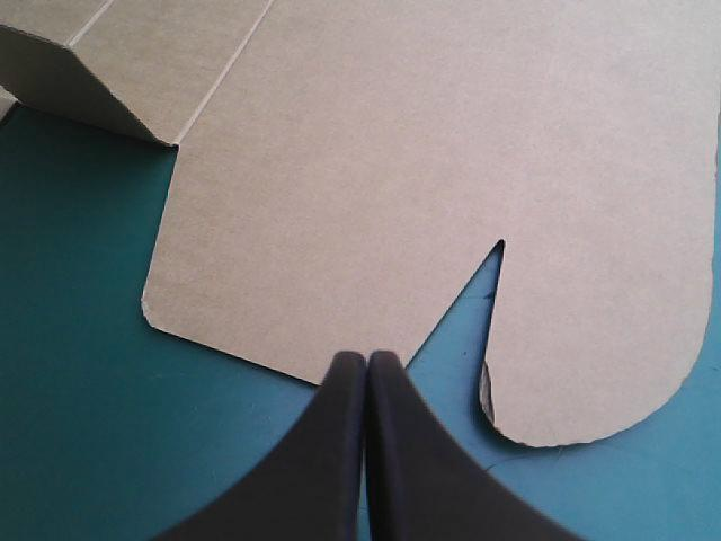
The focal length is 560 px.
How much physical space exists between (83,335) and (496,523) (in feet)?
0.758

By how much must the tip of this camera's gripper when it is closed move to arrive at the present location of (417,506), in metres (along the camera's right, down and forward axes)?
(0.005, -0.001, -0.056)

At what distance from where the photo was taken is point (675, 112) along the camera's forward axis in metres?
0.318

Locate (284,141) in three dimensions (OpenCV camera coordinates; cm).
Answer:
(-4.0, -5.6, 30.1)

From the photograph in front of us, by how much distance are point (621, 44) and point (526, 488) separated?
0.268m

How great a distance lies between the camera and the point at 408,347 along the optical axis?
0.813 feet

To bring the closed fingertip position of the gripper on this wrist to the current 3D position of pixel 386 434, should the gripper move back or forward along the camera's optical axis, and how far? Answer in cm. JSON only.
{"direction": "back", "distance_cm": 3.7}

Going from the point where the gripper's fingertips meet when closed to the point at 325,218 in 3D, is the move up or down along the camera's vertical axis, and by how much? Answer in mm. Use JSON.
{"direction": "up", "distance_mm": 45}

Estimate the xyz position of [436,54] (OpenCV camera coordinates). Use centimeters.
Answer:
(4.7, -11.5, 33.7)

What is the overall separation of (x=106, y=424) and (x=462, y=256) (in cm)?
17.3

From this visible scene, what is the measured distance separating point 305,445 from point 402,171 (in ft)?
0.737

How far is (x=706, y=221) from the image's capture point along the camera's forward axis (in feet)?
0.927

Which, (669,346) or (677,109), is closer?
(669,346)

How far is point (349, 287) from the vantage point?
26.1 cm

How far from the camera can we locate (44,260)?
0.871 ft

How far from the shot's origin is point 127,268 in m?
0.264

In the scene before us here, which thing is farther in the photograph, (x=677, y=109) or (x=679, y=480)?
(x=677, y=109)

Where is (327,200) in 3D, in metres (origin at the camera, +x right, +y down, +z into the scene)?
(-0.016, -0.023, 0.284)

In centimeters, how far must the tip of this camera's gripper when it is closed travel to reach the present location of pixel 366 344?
12.6

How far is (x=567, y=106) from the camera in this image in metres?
0.319

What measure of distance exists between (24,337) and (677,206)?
318 millimetres

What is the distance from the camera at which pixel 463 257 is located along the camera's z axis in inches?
10.63

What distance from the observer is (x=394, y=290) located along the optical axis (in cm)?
26.1

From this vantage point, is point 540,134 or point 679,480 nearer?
point 679,480

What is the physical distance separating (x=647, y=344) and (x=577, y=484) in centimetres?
7.1
